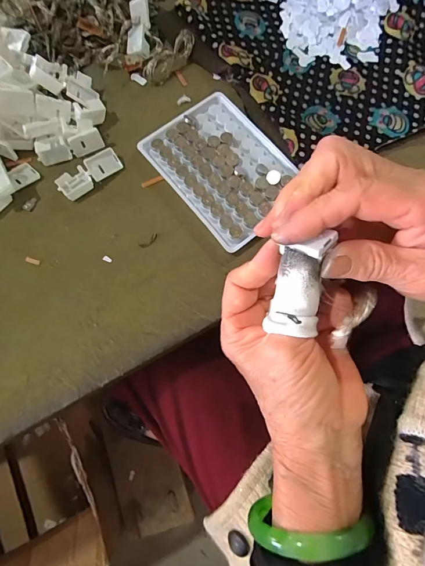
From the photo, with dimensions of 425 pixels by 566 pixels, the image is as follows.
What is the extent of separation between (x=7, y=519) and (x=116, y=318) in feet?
2.918

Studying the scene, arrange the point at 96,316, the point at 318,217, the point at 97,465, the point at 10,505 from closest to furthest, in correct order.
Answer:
the point at 318,217
the point at 96,316
the point at 97,465
the point at 10,505

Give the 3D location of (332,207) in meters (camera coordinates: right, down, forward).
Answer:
(0.059, -0.037, 0.169)

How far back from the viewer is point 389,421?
24.5cm

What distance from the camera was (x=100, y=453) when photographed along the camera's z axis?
2.200 ft

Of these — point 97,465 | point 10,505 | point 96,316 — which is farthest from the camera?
point 10,505

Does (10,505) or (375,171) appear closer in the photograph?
(375,171)

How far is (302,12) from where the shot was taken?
337 millimetres

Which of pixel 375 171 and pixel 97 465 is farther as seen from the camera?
pixel 97 465

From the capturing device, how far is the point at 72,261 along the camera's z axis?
0.911ft

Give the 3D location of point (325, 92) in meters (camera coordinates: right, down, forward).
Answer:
(0.104, -0.175, 0.317)

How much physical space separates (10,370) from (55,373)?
34mm

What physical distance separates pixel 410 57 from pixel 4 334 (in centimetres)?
42.7

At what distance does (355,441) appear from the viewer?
0.645ft

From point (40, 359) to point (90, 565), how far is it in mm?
541

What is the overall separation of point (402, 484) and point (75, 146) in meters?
0.339

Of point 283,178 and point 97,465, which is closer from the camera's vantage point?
point 283,178

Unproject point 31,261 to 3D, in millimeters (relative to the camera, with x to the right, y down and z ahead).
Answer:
(-144, -17, 276)

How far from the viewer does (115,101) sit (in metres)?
0.321

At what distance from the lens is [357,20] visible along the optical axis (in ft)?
1.089

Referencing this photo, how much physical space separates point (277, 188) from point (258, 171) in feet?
0.071

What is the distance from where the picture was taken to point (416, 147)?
31.2 cm

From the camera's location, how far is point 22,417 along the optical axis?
9.68 inches
